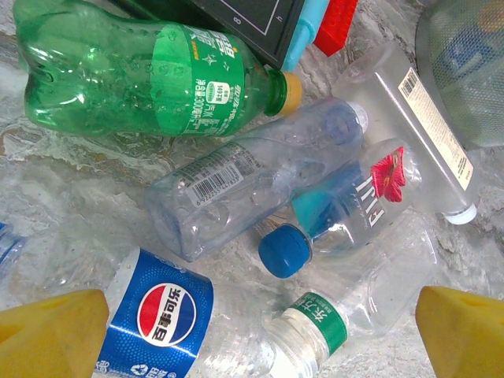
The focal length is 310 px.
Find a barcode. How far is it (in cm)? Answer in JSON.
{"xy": [410, 80], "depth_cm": 26.2}
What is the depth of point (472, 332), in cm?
7.0
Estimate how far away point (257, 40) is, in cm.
20.0
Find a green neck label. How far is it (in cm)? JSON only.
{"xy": [310, 305], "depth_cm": 20.2}
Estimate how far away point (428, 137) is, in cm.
27.0
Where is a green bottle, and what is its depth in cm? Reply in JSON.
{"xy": [109, 74], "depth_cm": 13.3}
